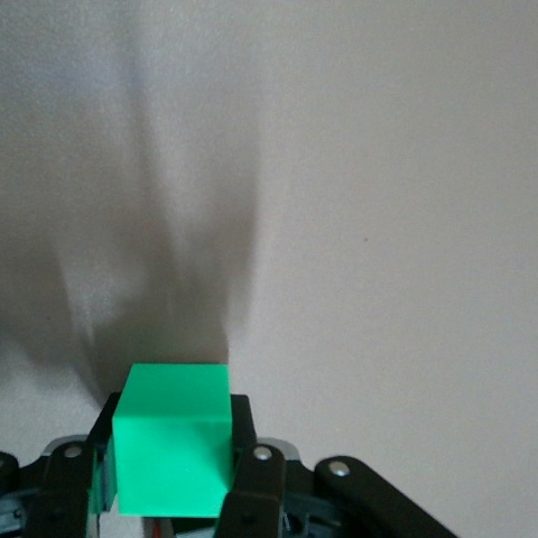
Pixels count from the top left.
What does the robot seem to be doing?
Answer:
Gripping a block
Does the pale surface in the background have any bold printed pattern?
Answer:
No, it looks plain, with only shadows, faint light patches and a tiny dark speck.
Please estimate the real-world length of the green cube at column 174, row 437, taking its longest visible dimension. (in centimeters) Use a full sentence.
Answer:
From one end to the other, the green cube at column 174, row 437 is roughly 4.8 cm.
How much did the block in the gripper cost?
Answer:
The photo can't show what the block cost.
